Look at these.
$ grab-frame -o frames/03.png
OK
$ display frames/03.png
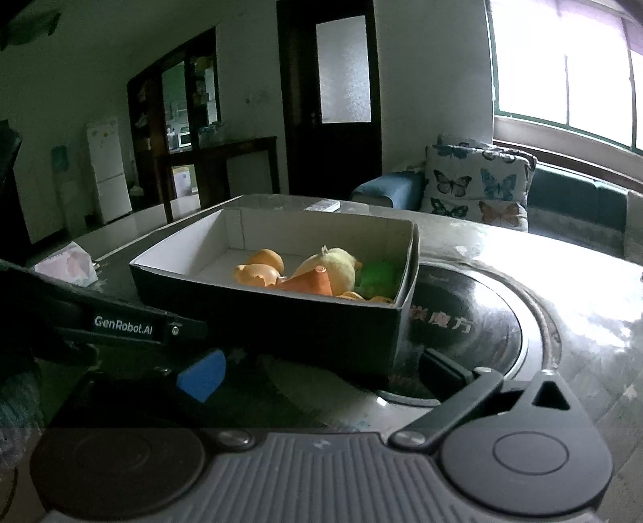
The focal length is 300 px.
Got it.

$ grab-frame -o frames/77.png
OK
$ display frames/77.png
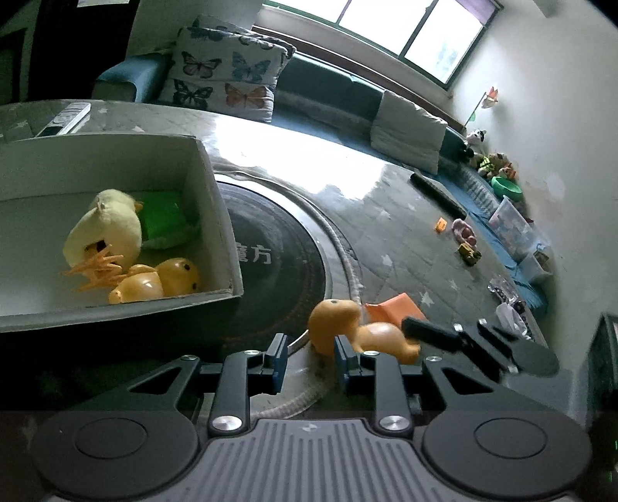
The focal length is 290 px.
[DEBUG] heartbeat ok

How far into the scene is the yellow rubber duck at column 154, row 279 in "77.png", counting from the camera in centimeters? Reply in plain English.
The distance from the camera to the yellow rubber duck at column 154, row 279 in "77.png" comes out to 17 centimeters.
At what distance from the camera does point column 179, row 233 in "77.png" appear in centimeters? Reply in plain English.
The distance between the lens and point column 179, row 233 in "77.png" is 21 centimeters.
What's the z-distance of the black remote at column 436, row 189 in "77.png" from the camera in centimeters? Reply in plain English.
The distance from the camera to the black remote at column 436, row 189 in "77.png" is 61 centimeters.
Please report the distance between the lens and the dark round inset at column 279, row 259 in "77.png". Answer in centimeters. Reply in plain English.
Measured from the camera, the dark round inset at column 279, row 259 in "77.png" is 29 centimeters away.
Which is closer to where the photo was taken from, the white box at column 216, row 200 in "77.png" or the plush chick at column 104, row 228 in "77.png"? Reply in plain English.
For the white box at column 216, row 200 in "77.png" versus the plush chick at column 104, row 228 in "77.png", closer to the camera is the plush chick.
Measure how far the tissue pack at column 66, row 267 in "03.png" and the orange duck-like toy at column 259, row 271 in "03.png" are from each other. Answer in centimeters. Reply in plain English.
The tissue pack at column 66, row 267 in "03.png" and the orange duck-like toy at column 259, row 271 in "03.png" are 34 centimeters apart.
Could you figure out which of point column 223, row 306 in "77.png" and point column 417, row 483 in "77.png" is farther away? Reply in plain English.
Comparing point column 223, row 306 in "77.png" with point column 417, row 483 in "77.png", the object at greater depth is point column 223, row 306 in "77.png".
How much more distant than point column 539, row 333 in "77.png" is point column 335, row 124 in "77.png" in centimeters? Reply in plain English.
With point column 539, row 333 in "77.png" set to zero depth, point column 335, row 124 in "77.png" sits at 126 centimeters.
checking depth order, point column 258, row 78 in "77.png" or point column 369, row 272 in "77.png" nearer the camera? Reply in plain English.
In the depth comparison of point column 258, row 78 in "77.png" and point column 369, row 272 in "77.png", the closer one is point column 369, row 272 in "77.png".
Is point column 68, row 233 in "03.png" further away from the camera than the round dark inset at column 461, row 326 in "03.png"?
Yes.
